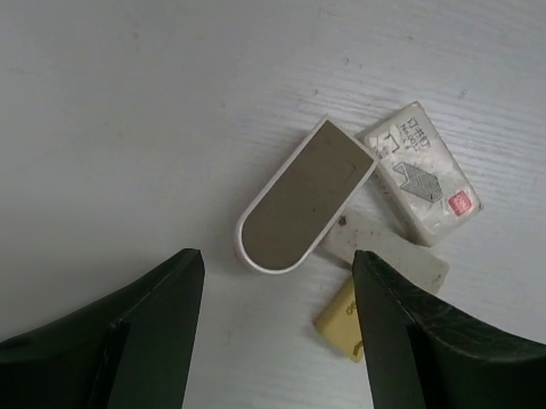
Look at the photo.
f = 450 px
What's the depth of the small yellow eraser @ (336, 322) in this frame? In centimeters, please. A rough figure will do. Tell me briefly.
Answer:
About 18 centimeters from the camera.
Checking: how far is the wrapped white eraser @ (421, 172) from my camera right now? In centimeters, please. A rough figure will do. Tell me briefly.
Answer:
About 18 centimeters.
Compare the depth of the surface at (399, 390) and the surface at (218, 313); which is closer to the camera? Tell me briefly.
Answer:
The nearer one is the surface at (399, 390).
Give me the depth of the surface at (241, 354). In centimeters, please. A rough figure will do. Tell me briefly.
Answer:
Around 19 centimeters.
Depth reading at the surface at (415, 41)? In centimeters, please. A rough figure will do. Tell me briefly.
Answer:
Approximately 20 centimeters.
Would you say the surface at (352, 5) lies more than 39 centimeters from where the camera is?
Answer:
no
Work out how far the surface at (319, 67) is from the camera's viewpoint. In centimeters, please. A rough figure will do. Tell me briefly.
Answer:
Roughly 19 centimeters from the viewpoint.
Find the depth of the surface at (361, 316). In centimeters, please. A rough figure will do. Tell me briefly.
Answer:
Roughly 13 centimeters.
